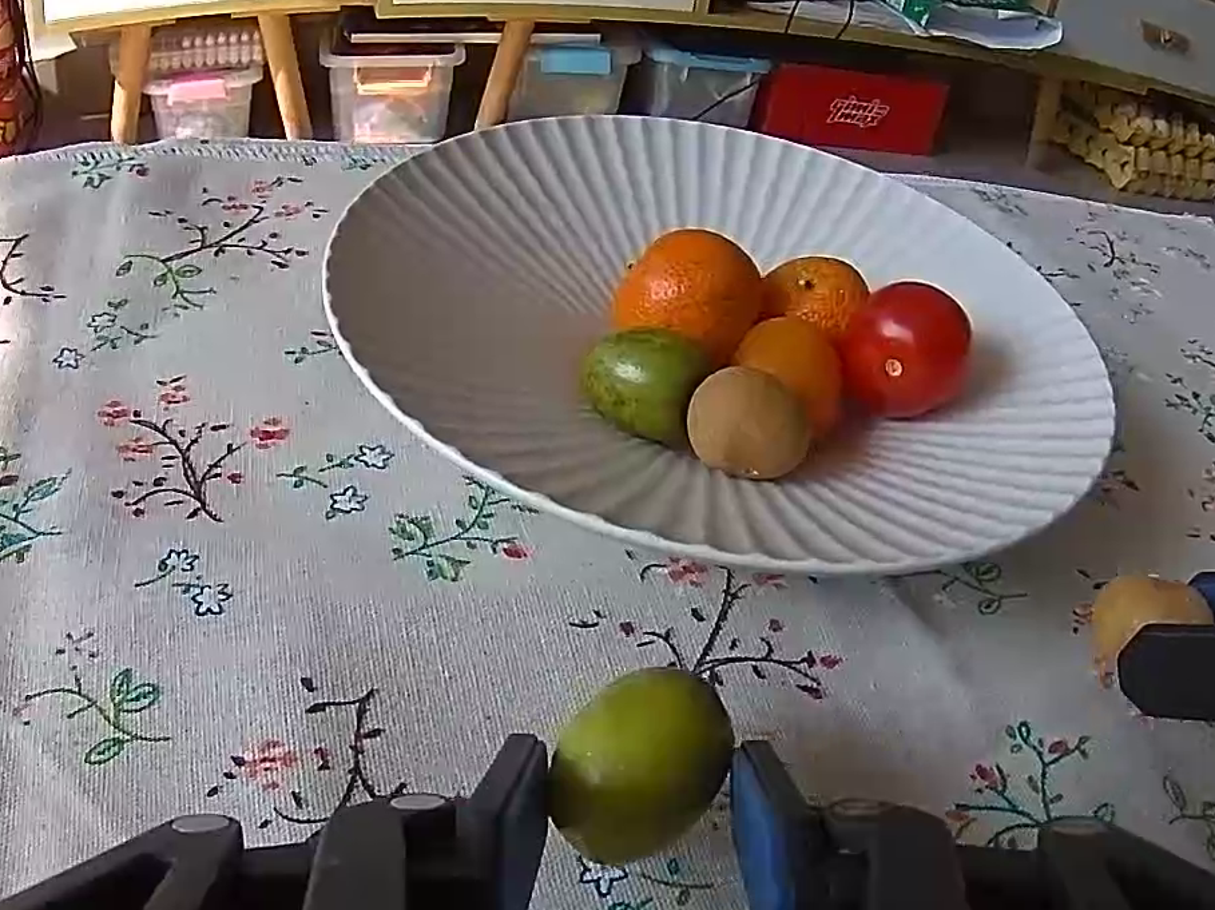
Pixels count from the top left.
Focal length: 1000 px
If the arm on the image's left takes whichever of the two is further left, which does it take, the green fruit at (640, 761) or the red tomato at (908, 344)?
The green fruit.
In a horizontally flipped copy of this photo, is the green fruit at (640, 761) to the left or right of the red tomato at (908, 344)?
Right.
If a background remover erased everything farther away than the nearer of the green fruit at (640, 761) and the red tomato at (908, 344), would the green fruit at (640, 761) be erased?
No.
